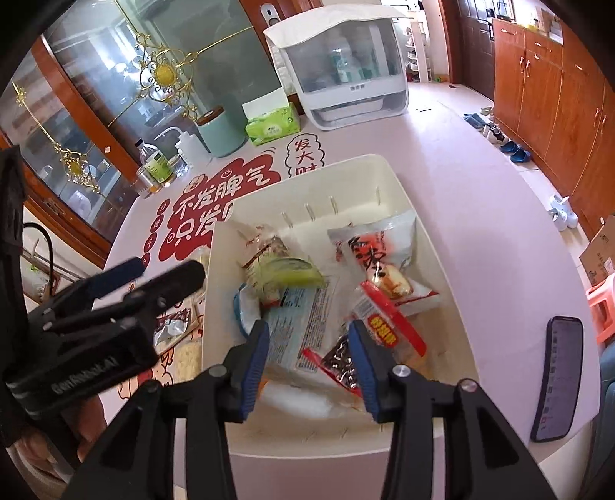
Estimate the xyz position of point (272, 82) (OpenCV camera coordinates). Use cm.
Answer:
(-10.6, -53.5, 53.1)

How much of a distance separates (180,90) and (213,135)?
0.709 ft

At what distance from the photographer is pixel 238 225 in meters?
0.345

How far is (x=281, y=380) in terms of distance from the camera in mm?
233

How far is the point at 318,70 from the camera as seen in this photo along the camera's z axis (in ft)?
1.203

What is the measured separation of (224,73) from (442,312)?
755mm

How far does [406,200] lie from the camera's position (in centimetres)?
23.0

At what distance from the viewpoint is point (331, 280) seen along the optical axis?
0.838ft

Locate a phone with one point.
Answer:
(557, 373)

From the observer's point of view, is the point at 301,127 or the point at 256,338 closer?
the point at 256,338

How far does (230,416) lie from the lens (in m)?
0.062

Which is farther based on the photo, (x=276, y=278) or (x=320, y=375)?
(x=276, y=278)

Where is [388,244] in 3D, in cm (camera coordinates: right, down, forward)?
(7.3, -1.9, 20.5)

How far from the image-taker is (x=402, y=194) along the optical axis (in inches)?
9.31

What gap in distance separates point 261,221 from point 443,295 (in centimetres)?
27.0

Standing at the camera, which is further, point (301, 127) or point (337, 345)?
point (301, 127)

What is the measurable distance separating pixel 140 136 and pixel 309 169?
65.9cm

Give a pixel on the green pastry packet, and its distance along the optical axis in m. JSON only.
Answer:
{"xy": [285, 271], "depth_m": 0.266}

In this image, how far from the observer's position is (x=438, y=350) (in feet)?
0.624
